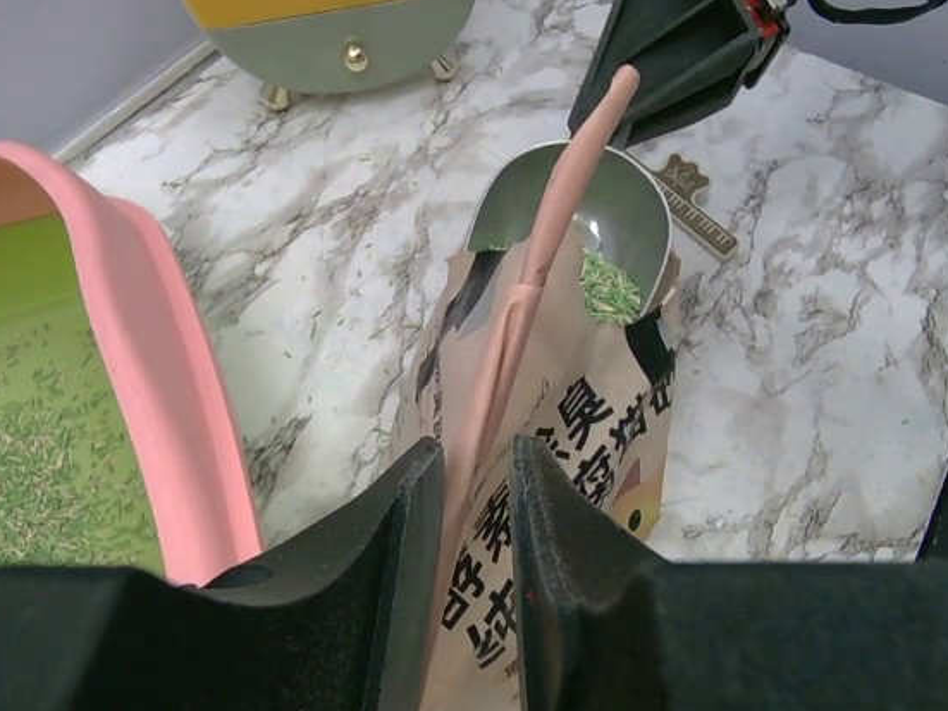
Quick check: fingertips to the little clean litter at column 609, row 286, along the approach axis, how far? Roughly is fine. approx. 12 cm
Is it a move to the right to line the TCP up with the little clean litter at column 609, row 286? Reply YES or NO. YES
